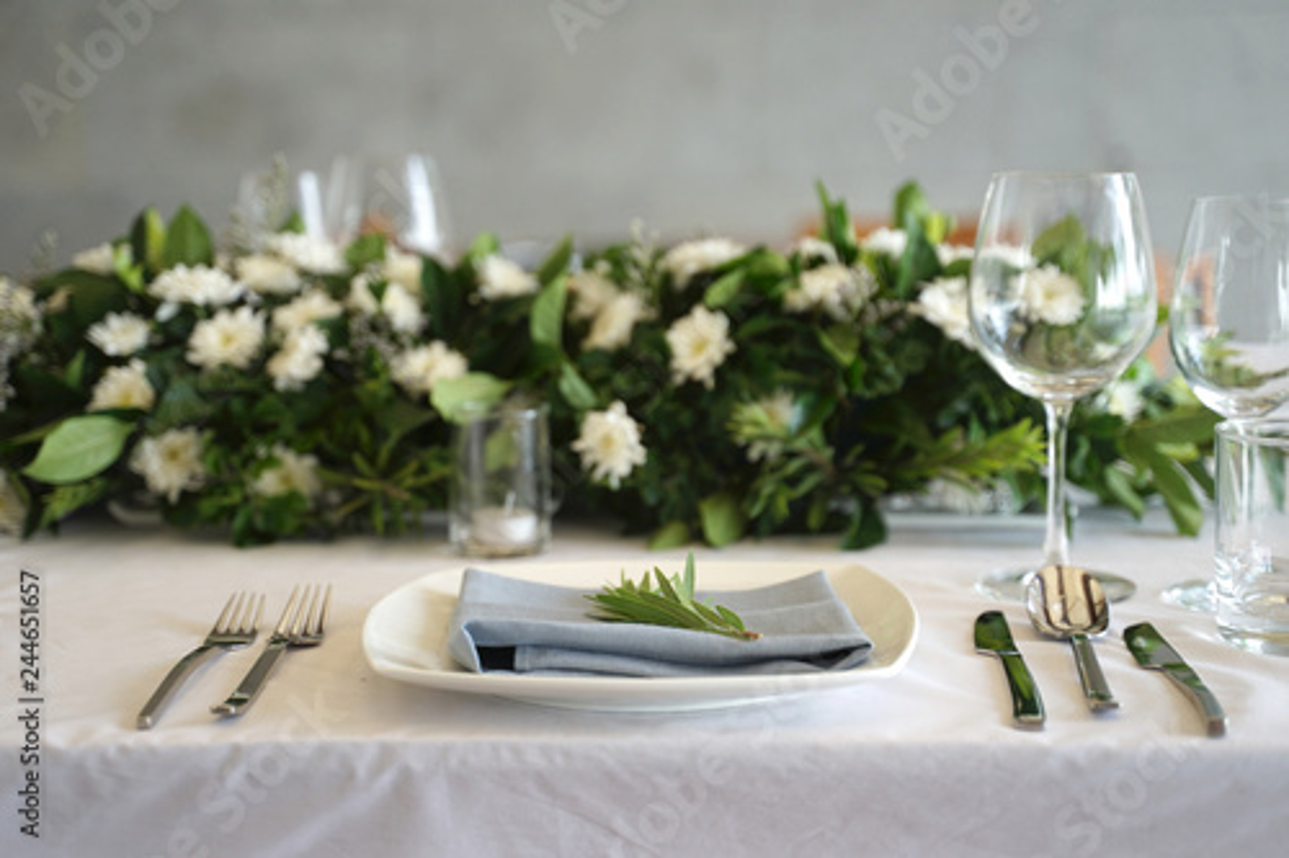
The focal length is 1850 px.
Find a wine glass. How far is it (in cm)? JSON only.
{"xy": [1058, 313], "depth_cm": 96.8}
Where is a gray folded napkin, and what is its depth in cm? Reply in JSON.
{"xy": [640, 648], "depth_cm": 85.4}
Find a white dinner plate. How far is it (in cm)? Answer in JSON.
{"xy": [431, 666], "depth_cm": 87.6}
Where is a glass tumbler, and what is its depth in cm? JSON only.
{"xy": [501, 480], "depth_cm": 118.7}
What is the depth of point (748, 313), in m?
1.245
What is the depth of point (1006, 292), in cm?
97.6
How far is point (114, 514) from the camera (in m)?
1.310
